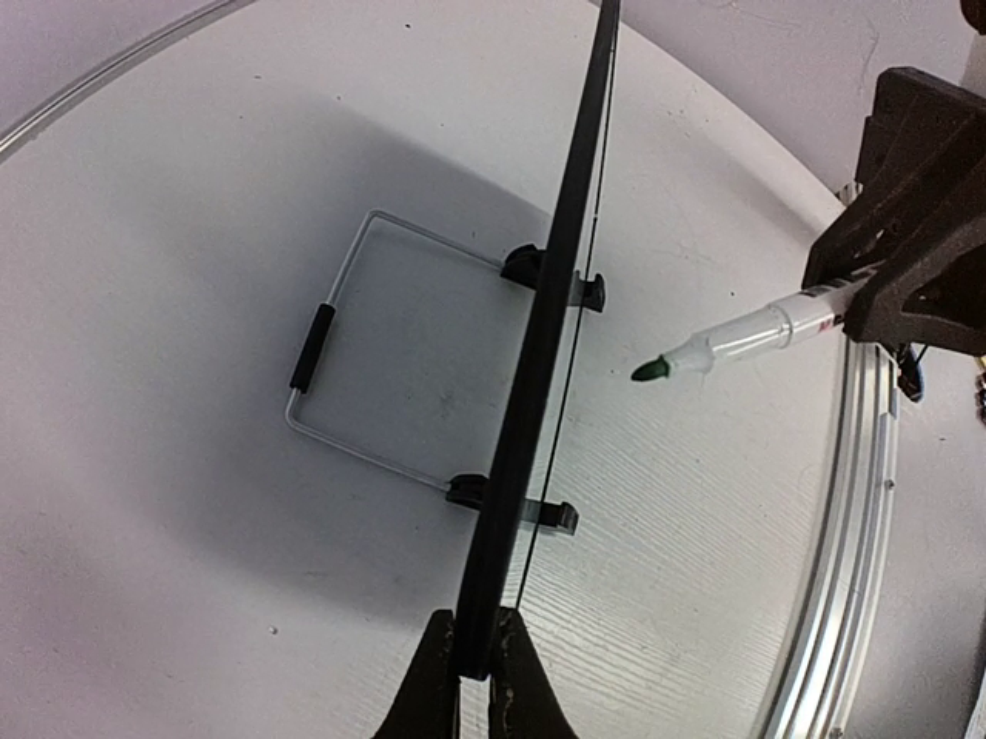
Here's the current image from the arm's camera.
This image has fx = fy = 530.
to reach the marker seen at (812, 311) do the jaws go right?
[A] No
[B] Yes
B
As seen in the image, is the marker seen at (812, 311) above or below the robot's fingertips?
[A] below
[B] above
B
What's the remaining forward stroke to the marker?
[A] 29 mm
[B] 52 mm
A
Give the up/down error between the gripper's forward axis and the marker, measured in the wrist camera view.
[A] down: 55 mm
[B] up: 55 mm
B
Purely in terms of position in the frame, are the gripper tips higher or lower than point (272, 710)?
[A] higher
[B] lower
A
